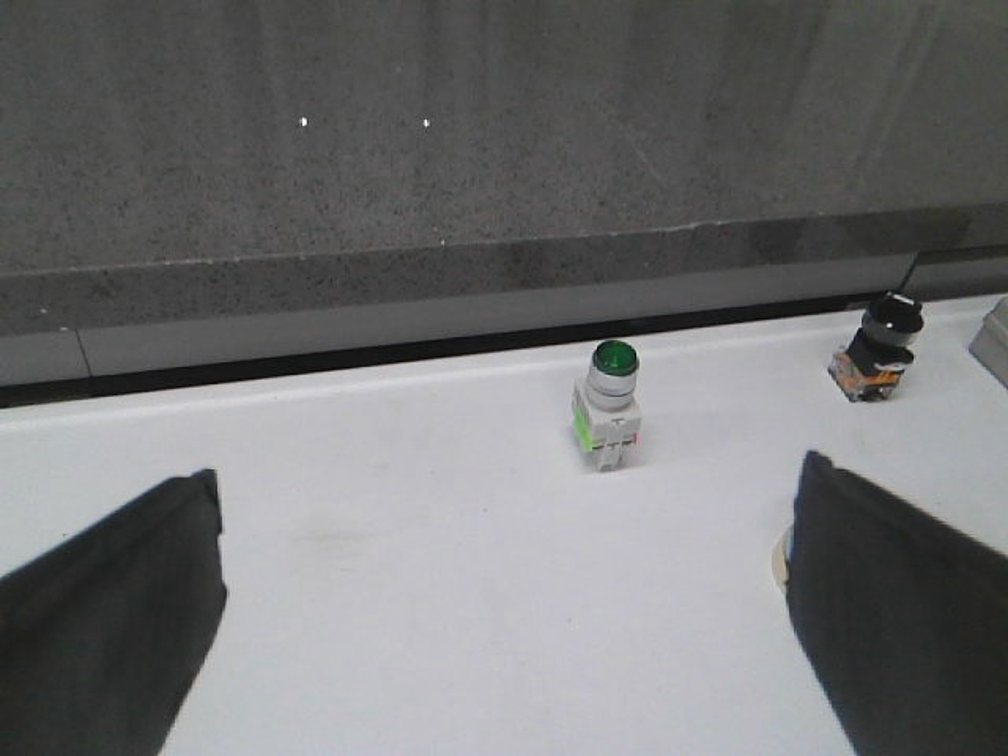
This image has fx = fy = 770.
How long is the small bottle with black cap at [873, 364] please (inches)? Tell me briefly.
About 3.0 inches.
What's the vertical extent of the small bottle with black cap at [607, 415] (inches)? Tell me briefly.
It stands 3.2 inches high.
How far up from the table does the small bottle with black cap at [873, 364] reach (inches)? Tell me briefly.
It stands 2.7 inches high.
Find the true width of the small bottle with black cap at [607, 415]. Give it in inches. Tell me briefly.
Roughly 1.5 inches.
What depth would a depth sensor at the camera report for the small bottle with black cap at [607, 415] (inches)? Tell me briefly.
Maybe 16.9 inches.
